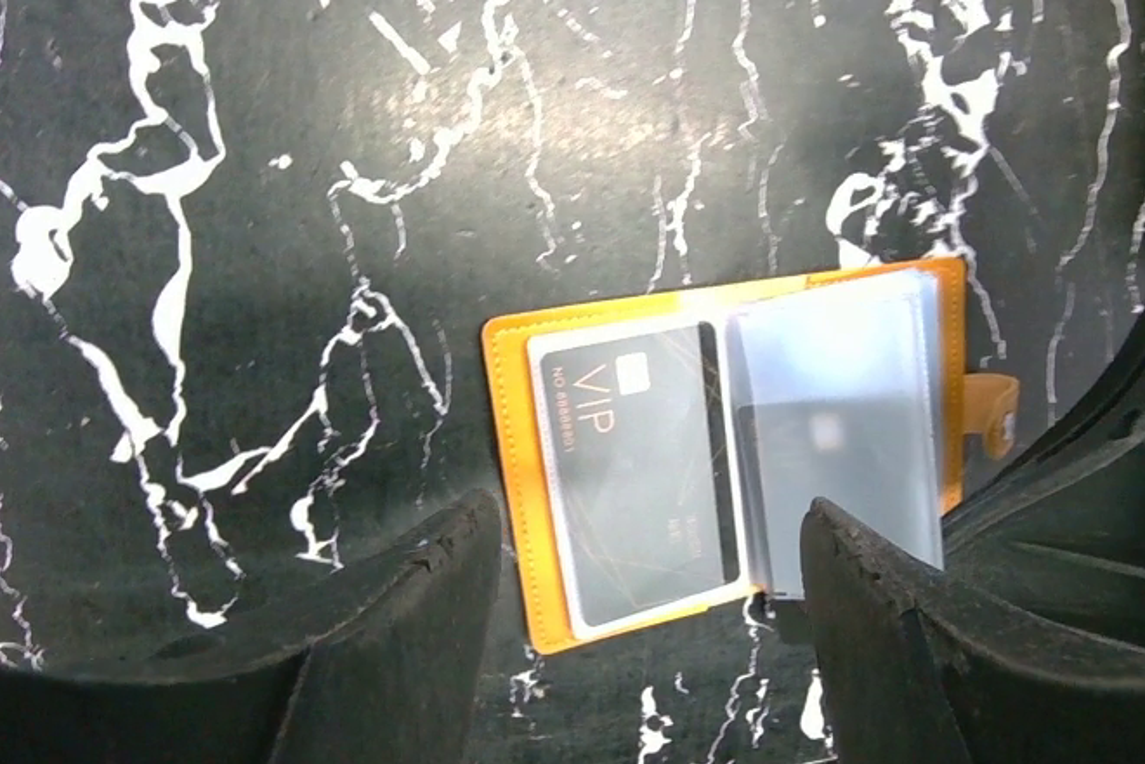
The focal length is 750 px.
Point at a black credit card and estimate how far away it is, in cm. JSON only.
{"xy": [628, 389], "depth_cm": 22.2}
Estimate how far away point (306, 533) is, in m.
0.207
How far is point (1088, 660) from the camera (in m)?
0.069
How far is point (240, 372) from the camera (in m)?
0.192
